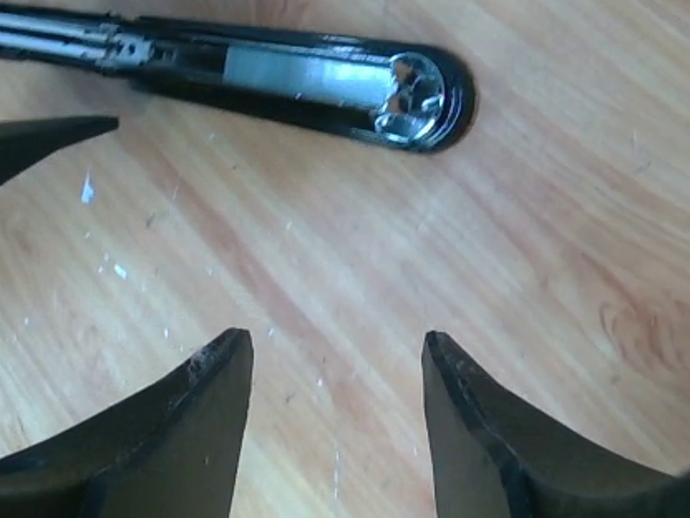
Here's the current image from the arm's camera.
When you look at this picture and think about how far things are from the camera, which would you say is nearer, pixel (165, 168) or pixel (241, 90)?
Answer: pixel (241, 90)
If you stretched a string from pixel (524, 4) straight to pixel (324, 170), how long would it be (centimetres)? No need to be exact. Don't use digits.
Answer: nine centimetres
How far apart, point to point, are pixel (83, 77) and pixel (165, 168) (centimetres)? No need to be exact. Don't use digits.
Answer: seven centimetres
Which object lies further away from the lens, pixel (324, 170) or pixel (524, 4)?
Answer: pixel (324, 170)
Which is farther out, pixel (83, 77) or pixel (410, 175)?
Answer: pixel (83, 77)
